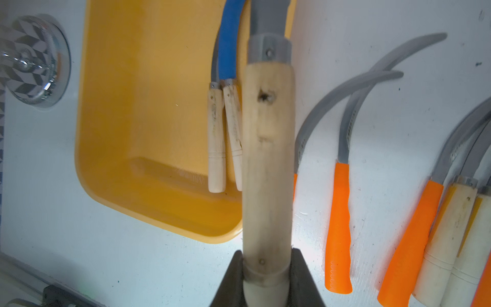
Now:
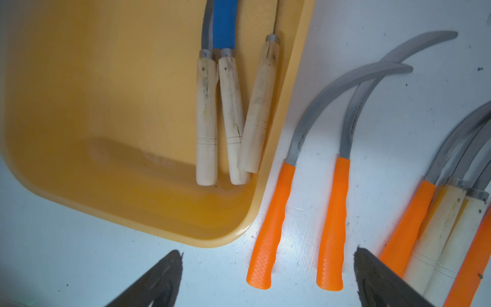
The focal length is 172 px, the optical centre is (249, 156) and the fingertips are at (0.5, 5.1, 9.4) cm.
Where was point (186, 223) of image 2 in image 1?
[200, 224]
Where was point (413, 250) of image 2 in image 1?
[425, 254]
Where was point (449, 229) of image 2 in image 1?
[462, 230]
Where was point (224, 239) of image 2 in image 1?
[227, 236]
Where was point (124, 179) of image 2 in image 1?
[155, 189]
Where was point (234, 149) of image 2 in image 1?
[238, 160]
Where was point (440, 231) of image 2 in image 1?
[451, 232]
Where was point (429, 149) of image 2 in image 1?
[432, 148]
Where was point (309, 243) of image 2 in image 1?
[317, 247]
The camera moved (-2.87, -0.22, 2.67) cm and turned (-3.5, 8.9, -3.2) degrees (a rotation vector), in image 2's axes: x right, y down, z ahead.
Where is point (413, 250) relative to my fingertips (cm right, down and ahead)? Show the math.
In image 1: (425, 254)
Lens distortion: small
Without the rotation = (425, 254) rotated by (3.5, -8.9, 3.2) degrees = (369, 237)
Parallax in x = 369 − 413 = -44 px
Pixels from centre = 369 − 249 = 120 px
Depth = (focal length × move right − pixels from centre × move ahead) ÷ parallax = (172 × (-2.87) − 120 × 2.67) ÷ (-44) = (-493.64 − 320.4) ÷ (-44) = -814.04 ÷ (-44) = 18.5 cm
Right of the camera ≈ 17.7 cm
Down from the camera ≈ 9.5 cm
From the fingertips = (right, down, depth) − fingertips = (17.7, 9.5, 18.5) − (0.5, 5.1, 9.4) = (17.2, 4.4, 9.1) cm
Between the fingers? no
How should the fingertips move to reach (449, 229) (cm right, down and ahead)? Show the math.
In image 1: (462, 230)
Lens distortion: small
Without the rotation = (462, 230) rotated by (3.5, -8.9, 3.2) degrees = (398, 217)
Parallax in x = 398 − 449 = -51 px
Pixels from centre = 398 − 249 = 149 px
Depth = (focal length × move right − pixels from centre × move ahead) ÷ parallax = (172 × (-2.87) − 149 × 2.67) ÷ (-51) = (-493.64 − 397.83) ÷ (-51) = -891.47 ÷ (-51) = 17.5 cm
Right of the camera ≈ 20.4 cm
Down from the camera ≈ 7.0 cm
From the fingertips = (right, down, depth) − fingertips = (20.4, 7.0, 17.5) − (0.5, 5.1, 9.4) = (19.9, 1.9, 8.1) cm
Between the fingers? no
